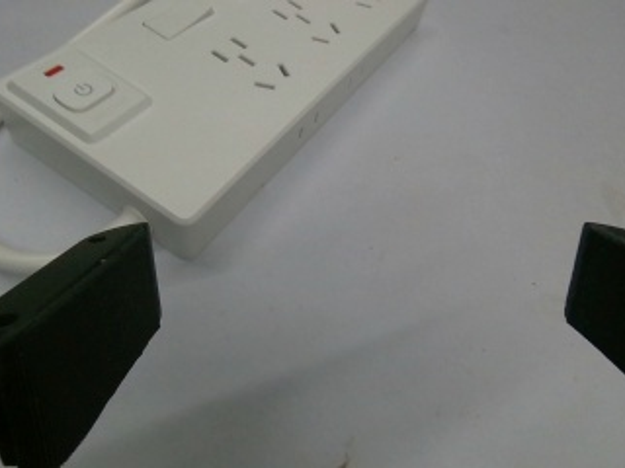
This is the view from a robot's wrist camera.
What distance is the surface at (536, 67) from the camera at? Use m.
0.272 metres
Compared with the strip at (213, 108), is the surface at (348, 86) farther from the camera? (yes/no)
Yes
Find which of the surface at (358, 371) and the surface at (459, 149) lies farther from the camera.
The surface at (459, 149)
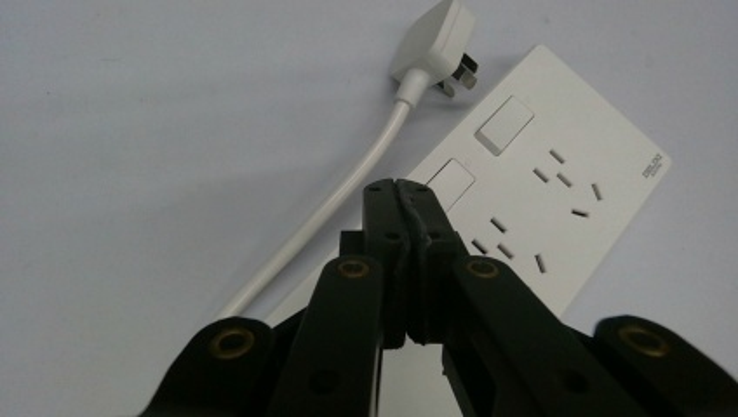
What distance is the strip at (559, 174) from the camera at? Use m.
0.165 metres
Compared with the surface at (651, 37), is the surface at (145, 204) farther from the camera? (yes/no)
No
